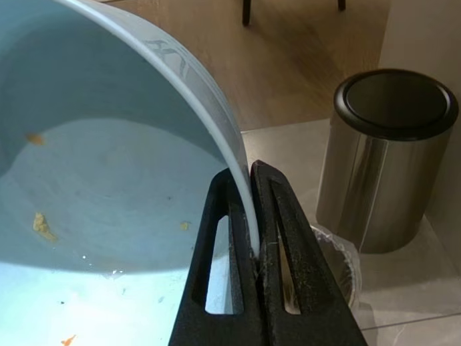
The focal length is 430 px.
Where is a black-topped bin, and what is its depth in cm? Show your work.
Location: (389, 152)
Endpoints: (328, 141), (435, 178)
Size in the image = sqrt((435 - 328)^2 + (178 - 141)^2) = 113 px
Actual size ≈ 19.9 cm
Distance from the camera = focal length * actual size / size in the image = 430 * 19.9 / 113 = 75.7 cm
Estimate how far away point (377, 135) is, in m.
0.690
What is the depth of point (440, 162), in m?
0.759
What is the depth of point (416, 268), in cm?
86.2
